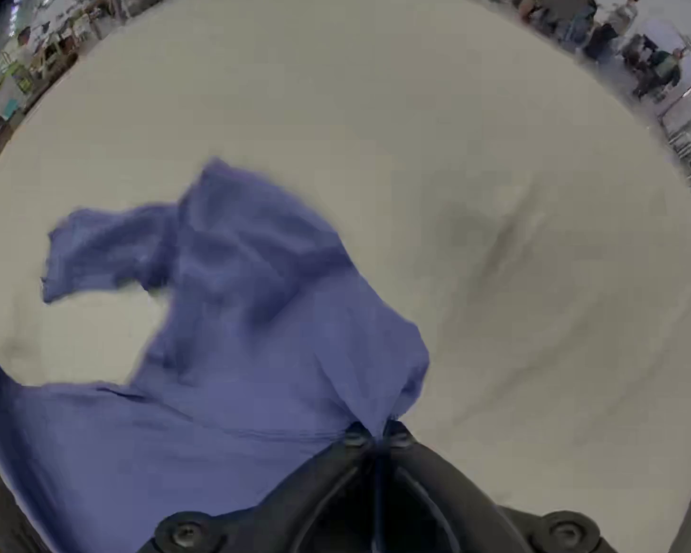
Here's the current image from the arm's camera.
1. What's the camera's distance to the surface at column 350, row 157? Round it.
20 cm
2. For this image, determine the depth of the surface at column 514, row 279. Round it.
19 cm
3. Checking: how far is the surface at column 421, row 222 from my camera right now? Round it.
19 cm
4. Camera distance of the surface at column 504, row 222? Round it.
19 cm
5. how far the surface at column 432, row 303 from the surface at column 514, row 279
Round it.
7 cm
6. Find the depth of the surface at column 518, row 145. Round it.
22 cm
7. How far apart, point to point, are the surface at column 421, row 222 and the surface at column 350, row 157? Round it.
8 cm
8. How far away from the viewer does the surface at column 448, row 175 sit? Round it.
20 cm
